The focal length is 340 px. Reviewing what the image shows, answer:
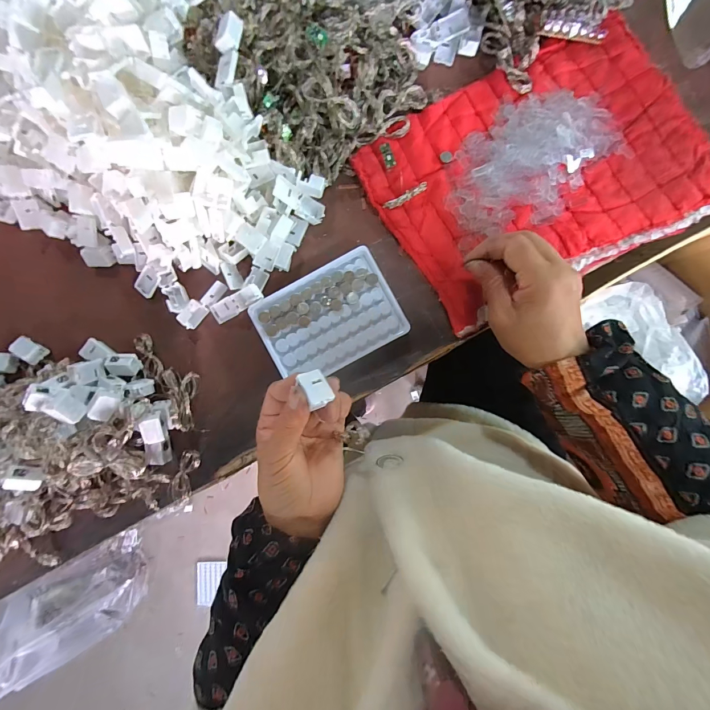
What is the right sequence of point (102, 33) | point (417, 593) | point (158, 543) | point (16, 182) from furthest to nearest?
1. point (158, 543)
2. point (16, 182)
3. point (102, 33)
4. point (417, 593)

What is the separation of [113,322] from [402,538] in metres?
0.34

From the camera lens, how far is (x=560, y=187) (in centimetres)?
32.9

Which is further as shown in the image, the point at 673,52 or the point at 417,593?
the point at 673,52

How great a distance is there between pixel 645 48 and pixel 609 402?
367mm

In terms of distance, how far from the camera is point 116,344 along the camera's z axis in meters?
0.34

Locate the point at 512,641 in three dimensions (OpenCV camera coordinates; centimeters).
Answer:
(7.3, 13.2, 15.5)

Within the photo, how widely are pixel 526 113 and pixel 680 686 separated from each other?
418 millimetres

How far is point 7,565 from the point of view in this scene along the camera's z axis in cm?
33.0

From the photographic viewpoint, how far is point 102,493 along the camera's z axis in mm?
328

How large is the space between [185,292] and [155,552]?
1107 millimetres

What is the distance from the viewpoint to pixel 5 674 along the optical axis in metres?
0.73

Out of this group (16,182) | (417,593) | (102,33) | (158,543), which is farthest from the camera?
(158,543)

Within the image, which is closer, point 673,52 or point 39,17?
point 39,17

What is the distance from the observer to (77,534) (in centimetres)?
33.8

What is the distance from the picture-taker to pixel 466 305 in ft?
1.08

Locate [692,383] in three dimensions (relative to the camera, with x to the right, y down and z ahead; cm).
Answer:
(55.8, 4.8, 55.7)

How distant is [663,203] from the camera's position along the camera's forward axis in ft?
1.08

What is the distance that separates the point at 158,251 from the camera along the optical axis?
0.33 meters

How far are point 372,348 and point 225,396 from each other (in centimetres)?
15.8

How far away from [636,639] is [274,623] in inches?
7.30

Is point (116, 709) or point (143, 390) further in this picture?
point (116, 709)

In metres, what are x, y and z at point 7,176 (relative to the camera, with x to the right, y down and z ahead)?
(-0.319, -0.163, 0.308)
